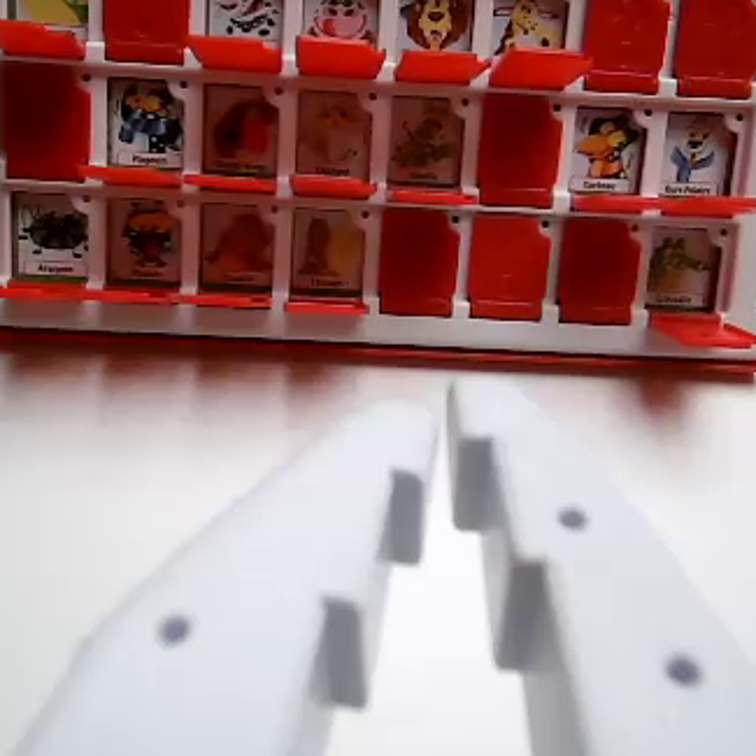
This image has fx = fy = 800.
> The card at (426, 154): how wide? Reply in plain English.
0.9 in, roughly.
